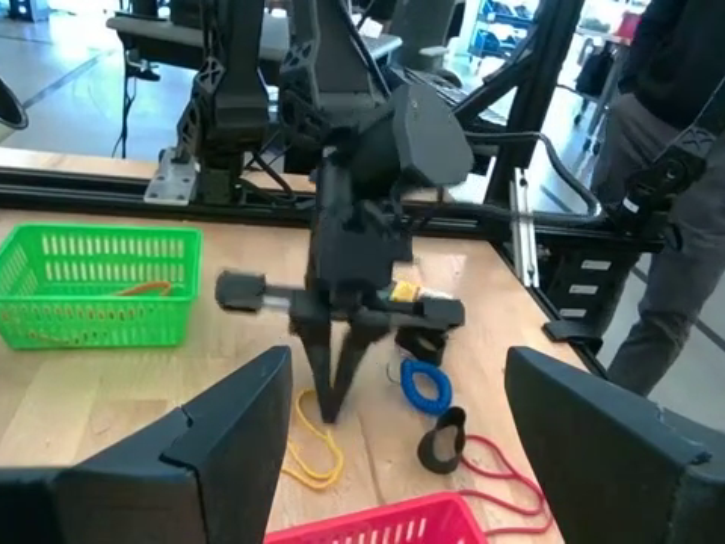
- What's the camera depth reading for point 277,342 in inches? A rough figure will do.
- About 17 in.
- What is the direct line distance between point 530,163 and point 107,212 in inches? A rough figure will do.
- About 20 in.
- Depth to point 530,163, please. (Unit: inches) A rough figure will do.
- About 24 in.
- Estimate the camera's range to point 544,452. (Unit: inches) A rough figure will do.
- About 4 in.
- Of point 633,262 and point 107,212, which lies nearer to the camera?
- Point 107,212.
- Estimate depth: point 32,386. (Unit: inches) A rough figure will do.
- About 13 in.
